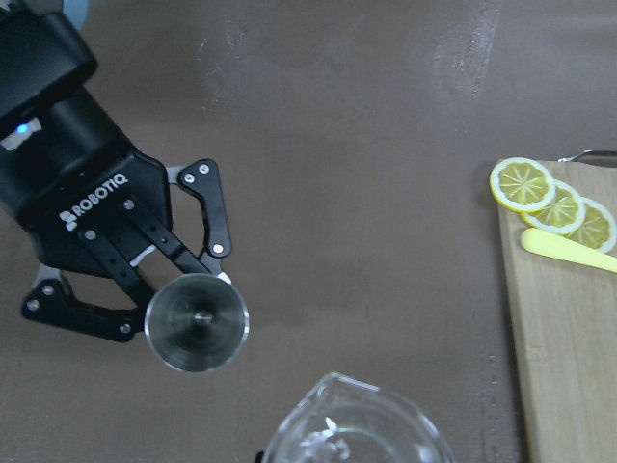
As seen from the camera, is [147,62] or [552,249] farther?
[147,62]

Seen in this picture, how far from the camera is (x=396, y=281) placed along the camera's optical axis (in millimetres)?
409

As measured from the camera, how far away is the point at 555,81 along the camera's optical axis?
0.495 meters

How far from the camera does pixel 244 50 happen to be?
1.671 feet

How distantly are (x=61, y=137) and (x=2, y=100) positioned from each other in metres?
0.027

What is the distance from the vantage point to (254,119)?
1.558ft

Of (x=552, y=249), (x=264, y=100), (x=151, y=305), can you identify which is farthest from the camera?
(x=264, y=100)

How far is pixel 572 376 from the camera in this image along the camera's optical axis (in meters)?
0.362

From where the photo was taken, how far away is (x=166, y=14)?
0.529 m

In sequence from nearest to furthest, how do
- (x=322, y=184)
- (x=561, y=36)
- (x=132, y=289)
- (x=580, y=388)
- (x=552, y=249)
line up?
(x=132, y=289), (x=580, y=388), (x=552, y=249), (x=322, y=184), (x=561, y=36)

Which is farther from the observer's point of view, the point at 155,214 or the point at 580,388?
the point at 580,388

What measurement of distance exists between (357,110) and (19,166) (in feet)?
1.131

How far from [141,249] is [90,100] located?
0.079 metres

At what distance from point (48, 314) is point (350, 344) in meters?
0.237

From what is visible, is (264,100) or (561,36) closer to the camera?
(264,100)

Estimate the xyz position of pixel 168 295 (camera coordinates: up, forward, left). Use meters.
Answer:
(-0.033, 0.226, 0.072)

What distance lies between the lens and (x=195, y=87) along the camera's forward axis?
49.0 cm

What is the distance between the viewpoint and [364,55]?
1.666 ft

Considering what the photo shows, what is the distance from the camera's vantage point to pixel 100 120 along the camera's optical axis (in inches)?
8.72

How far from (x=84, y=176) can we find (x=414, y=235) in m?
0.295

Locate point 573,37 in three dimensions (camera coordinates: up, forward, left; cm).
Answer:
(22.6, 52.0, -30.8)

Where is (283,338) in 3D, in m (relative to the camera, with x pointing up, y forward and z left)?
(-0.094, 0.390, 0.023)

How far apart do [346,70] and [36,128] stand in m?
0.363
